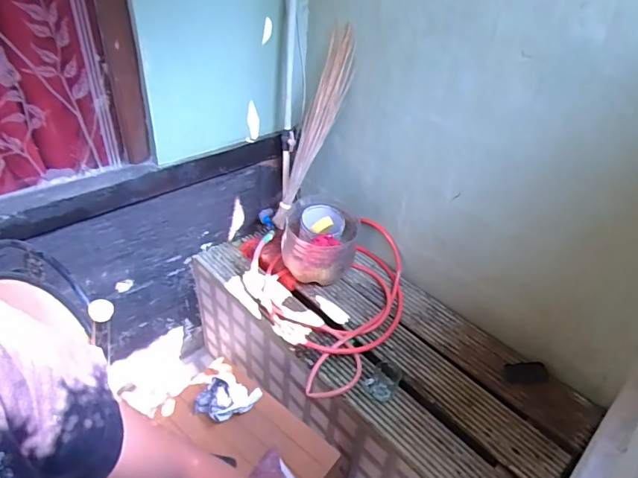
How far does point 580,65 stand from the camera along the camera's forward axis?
0.903m

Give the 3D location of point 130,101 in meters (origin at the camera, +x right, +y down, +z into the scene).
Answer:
(-0.482, -0.352, 1.137)

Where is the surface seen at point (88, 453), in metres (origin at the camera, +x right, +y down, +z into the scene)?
(-0.173, 0.161, 0.333)

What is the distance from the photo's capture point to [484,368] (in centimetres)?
127.1

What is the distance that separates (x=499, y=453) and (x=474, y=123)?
828 millimetres

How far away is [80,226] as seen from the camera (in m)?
1.161

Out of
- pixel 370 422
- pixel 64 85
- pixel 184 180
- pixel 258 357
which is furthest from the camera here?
pixel 258 357

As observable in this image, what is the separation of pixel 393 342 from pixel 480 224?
426 mm

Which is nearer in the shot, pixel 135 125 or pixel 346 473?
pixel 135 125

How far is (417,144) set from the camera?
1.295 metres

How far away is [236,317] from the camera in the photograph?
1434 millimetres

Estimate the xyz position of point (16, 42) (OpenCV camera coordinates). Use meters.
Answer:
(-0.613, -0.400, 0.901)

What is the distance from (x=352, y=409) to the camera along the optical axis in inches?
45.48

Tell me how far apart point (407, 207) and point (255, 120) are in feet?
1.789

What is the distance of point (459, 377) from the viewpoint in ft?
4.135

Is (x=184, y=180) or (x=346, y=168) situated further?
(x=346, y=168)

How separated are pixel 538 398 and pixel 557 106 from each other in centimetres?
75.2

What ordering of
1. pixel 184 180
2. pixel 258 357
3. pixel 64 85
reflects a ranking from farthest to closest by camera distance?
1. pixel 258 357
2. pixel 184 180
3. pixel 64 85

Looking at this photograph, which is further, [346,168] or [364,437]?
[346,168]

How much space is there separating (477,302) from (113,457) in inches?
45.37

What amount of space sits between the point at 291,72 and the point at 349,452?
3.734ft

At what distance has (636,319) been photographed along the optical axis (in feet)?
3.255

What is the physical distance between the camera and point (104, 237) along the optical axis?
124.3 cm
